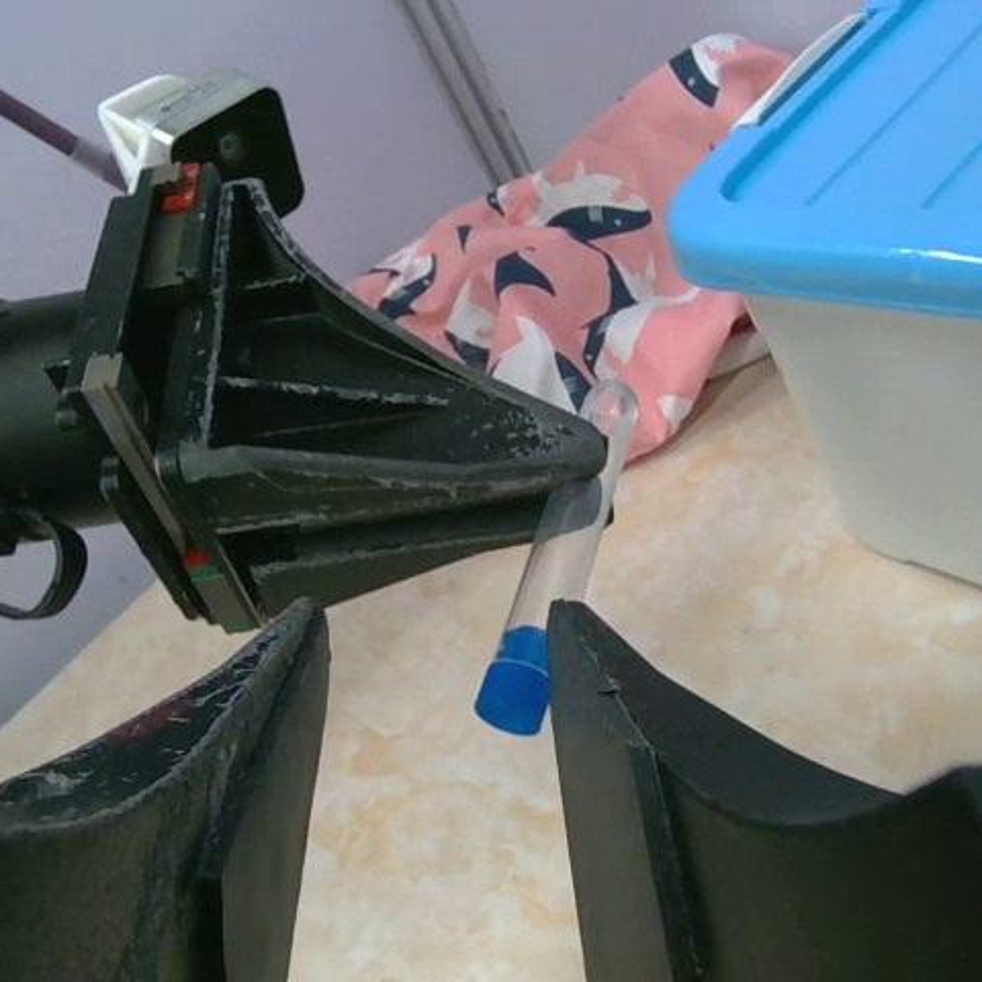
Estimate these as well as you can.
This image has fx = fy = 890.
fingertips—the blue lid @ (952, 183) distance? 22.1 centimetres.
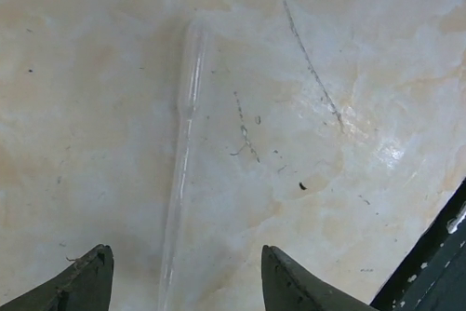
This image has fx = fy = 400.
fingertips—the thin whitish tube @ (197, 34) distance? 9.5 centimetres.
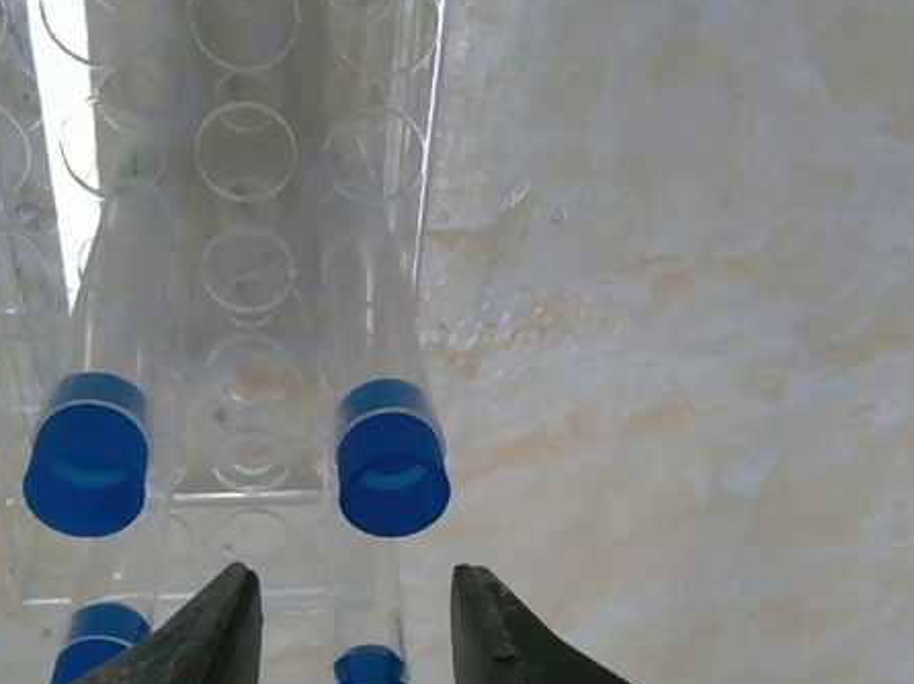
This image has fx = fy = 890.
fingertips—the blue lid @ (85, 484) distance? 6.3 centimetres.
